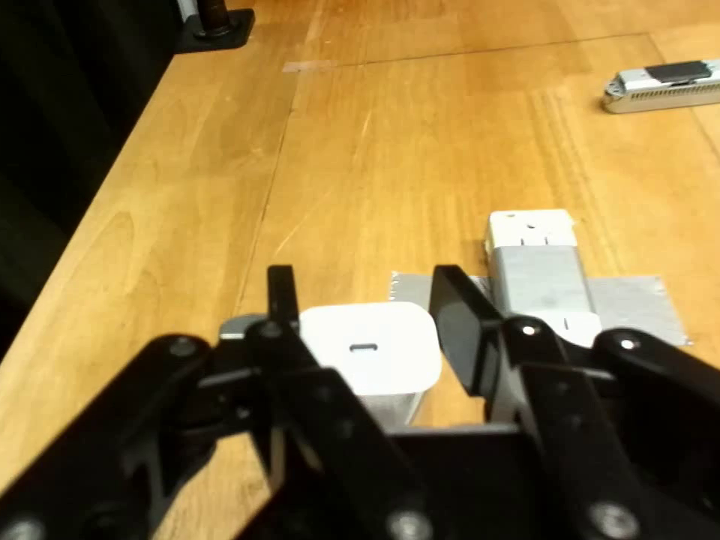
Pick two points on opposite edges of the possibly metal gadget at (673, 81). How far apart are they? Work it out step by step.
Physical span: about 3.3 cm
Endpoints: (671, 63), (676, 107)
Apparent span = sqrt((676 - 671)^2 + (107 - 63)^2) = 44 px
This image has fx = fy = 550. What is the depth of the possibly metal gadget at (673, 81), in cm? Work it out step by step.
Depth = focal length * physical span / apparent span = 550 * 3.3 / 44 = 41.2 cm
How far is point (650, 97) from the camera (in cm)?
41.1
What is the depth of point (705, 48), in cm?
46.4
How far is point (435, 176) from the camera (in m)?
0.414
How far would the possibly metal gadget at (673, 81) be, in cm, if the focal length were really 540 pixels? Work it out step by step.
Depth = focal length * physical span / apparent span = 540 * 3.3 / 44 = 40.5 cm
